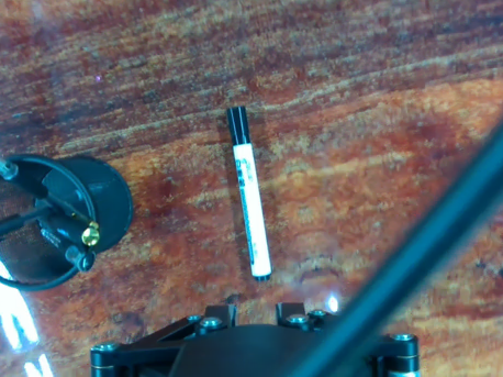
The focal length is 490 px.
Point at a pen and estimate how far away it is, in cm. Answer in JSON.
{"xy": [255, 224], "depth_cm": 40.5}
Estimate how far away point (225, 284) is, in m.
0.423
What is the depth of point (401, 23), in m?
0.397
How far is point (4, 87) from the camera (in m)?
0.418
